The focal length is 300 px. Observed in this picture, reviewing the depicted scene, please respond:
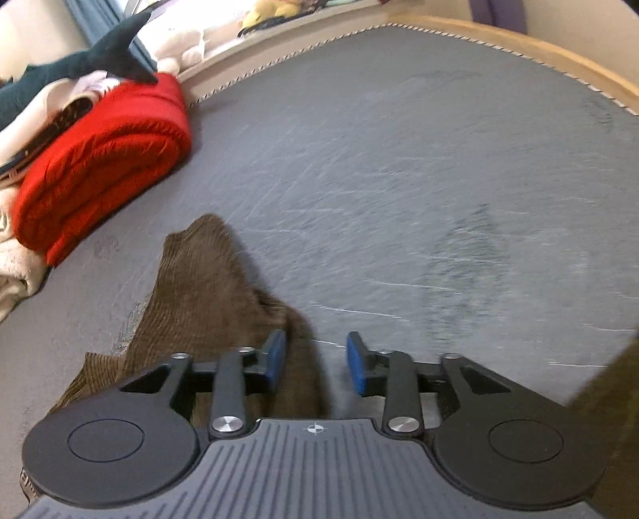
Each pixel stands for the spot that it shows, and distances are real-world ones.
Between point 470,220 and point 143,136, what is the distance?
66.0cm

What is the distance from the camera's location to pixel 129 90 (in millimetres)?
575

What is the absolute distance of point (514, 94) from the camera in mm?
370

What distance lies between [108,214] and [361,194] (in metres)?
0.66

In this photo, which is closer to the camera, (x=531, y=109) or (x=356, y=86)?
(x=531, y=109)

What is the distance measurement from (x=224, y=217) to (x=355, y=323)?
254 millimetres

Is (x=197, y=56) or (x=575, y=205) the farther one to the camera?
(x=197, y=56)

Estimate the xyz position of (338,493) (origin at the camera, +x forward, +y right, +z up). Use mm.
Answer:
(41, 3, -37)

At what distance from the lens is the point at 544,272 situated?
0.20 metres

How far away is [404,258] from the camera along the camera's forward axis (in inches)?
10.26

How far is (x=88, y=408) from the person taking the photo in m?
0.05

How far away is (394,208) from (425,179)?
0.190ft

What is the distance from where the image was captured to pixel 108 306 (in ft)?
1.25

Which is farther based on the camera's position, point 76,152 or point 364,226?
point 76,152

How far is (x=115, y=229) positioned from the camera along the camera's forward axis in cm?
53.9

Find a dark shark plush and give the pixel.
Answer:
(80, 60)

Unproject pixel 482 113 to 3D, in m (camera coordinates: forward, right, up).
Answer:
(0.358, 0.244, 0.241)

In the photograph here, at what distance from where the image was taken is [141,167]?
0.59 meters

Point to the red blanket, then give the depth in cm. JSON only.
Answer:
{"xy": [100, 160], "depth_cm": 50.7}
